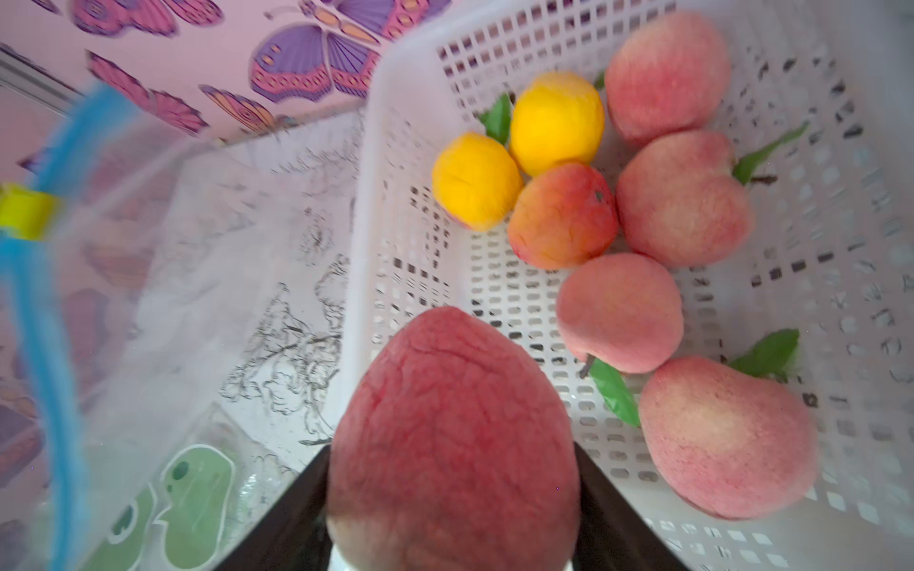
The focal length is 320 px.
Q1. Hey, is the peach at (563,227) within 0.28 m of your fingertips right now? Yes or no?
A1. yes

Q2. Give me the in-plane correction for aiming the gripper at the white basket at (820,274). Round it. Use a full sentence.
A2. The gripper is lined up with the white basket once it moves 0.19 m to the right and 0.02 m up.

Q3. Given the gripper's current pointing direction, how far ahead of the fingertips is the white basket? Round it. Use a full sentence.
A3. The remaining forward travel before the fingers are even with the white basket is 0.09 m.

